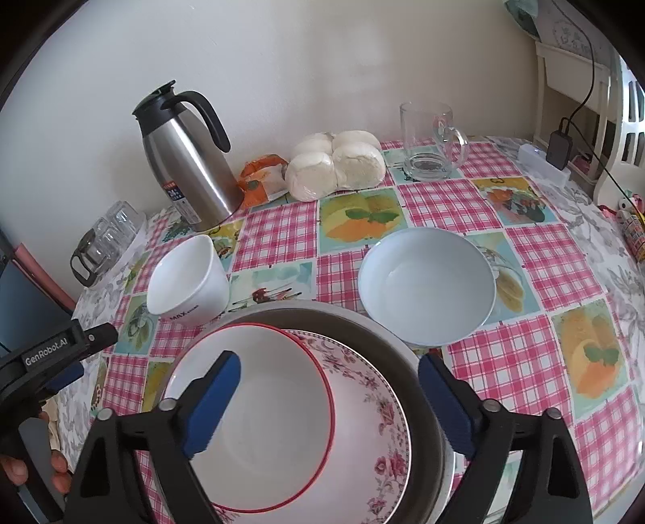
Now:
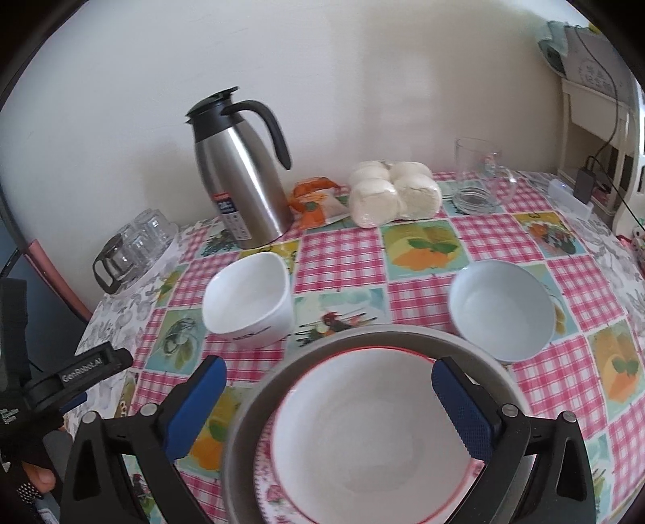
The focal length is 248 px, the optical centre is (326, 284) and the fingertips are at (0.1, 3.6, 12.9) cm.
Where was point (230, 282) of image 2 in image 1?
[174, 266]
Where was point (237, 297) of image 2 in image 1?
[181, 279]
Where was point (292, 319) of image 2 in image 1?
[224, 297]
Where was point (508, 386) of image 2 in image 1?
[411, 368]
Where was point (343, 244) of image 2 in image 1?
[282, 219]
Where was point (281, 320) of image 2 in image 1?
[208, 299]
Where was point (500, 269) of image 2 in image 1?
[433, 237]
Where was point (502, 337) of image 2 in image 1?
[430, 314]
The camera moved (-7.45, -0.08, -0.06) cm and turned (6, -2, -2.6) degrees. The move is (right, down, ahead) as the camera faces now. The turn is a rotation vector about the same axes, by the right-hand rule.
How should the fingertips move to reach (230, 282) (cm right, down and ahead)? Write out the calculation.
In image 1: (174, 266)
Lens distortion: too large to triangulate
Estimated depth ≈ 30.2 cm
Right of the camera ≈ -12.4 cm
Down from the camera ≈ -0.2 cm
From the fingertips = (right, down, depth) - fingertips = (-12.4, -0.2, 30.2) - (0.1, 3.6, 12.9) = (-12.5, -3.8, 17.3) cm
Between the fingers? no
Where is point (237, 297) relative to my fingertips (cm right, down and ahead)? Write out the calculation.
In image 1: (181, 279)
Lens distortion: too large to triangulate
Estimated depth ≈ 31.4 cm
Right of the camera ≈ -11.8 cm
Down from the camera ≈ 1.8 cm
From the fingertips = (right, down, depth) - fingertips = (-11.8, 1.8, 31.4) - (0.1, 3.6, 12.9) = (-11.9, -1.8, 18.5) cm
Between the fingers? no
